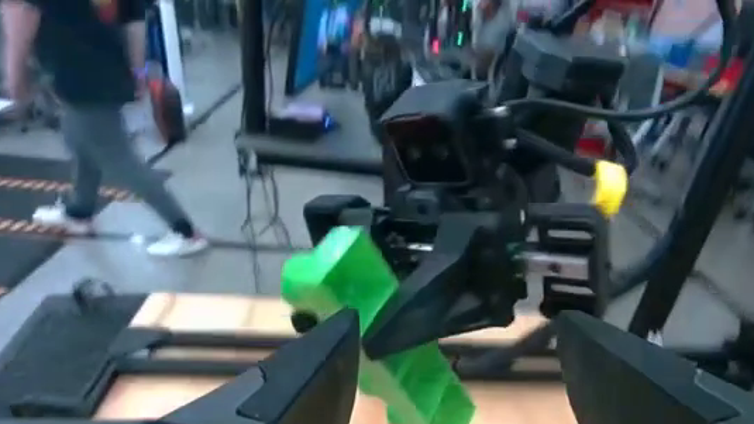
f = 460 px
Q1. Is 0.05 m more than the distance from the fingertips to the long green block at 336,276?
A1. no

